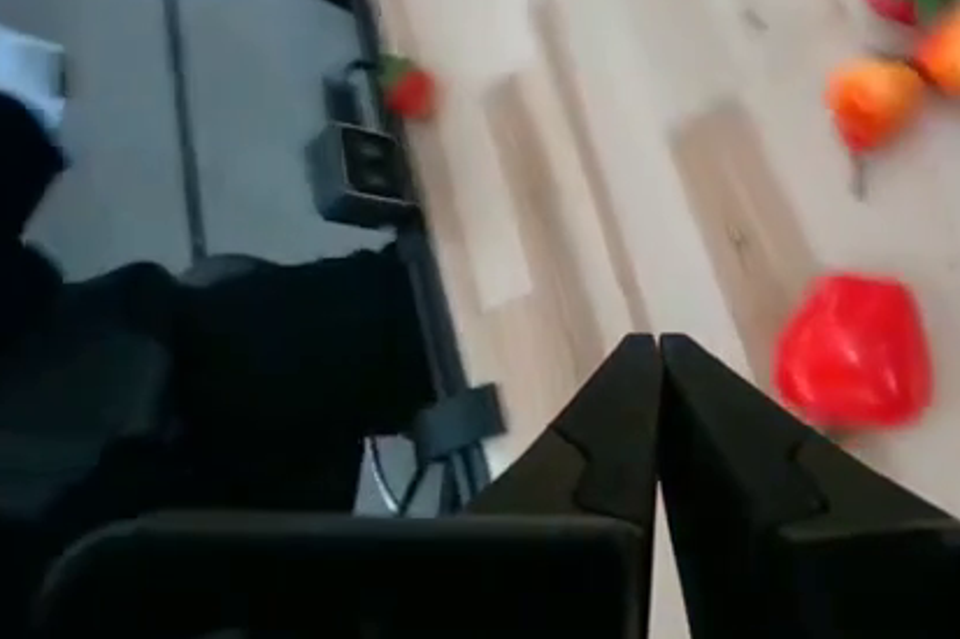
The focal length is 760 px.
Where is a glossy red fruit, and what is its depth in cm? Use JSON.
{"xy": [854, 377], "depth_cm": 25.6}
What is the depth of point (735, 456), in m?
0.07
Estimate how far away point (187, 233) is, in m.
2.14
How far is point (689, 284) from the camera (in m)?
0.32
